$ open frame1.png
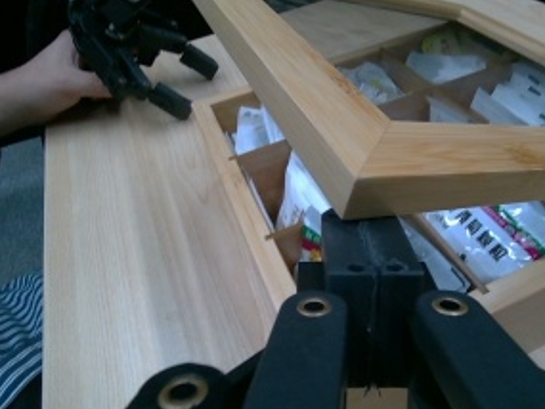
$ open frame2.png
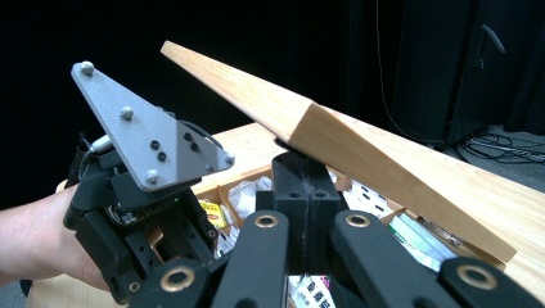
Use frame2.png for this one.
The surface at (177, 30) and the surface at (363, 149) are one hundred seven centimetres apart.
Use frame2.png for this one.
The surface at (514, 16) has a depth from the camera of one hundred forty-eight centimetres.
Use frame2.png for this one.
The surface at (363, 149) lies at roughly nine centimetres from the camera.
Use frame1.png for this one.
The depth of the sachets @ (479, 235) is eighteen centimetres.
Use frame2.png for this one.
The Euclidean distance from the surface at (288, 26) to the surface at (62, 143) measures ninety-eight centimetres.
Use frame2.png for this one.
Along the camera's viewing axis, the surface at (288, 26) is one hundred twenty-one centimetres out.
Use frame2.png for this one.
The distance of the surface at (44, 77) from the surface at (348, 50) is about one hundred twenty-six centimetres.
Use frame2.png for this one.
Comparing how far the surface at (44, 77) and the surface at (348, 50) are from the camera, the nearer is the surface at (44, 77).
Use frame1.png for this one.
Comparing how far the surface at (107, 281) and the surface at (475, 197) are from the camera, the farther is the surface at (107, 281).
